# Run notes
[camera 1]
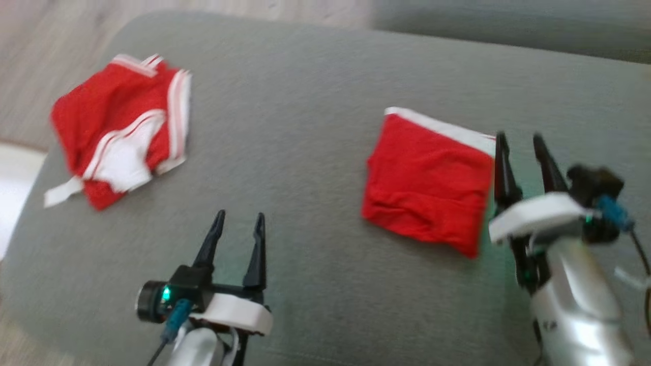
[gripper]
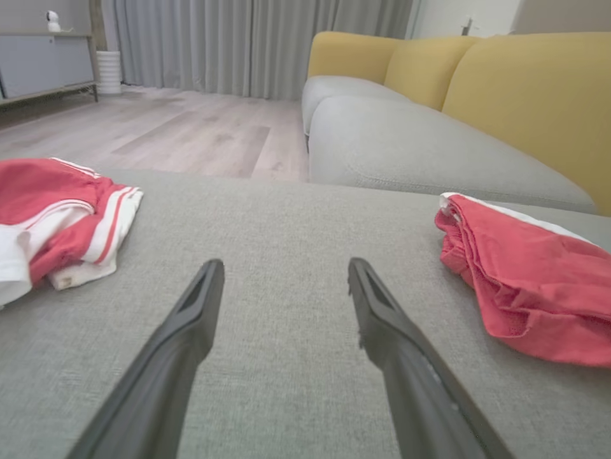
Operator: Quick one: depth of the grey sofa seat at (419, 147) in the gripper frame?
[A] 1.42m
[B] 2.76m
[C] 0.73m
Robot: [C]
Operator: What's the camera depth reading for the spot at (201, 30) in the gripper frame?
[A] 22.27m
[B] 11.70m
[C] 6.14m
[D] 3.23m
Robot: [D]
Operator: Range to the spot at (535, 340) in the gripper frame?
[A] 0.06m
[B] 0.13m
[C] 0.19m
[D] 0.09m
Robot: [C]
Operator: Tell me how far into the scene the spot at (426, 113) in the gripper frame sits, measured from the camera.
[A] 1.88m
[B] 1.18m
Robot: [B]
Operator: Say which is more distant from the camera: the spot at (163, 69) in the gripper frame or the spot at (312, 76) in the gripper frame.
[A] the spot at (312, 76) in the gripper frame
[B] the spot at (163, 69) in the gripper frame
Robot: [B]
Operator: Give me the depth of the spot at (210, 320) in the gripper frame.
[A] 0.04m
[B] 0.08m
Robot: [B]
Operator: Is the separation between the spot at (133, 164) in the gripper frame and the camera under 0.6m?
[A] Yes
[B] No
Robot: [B]
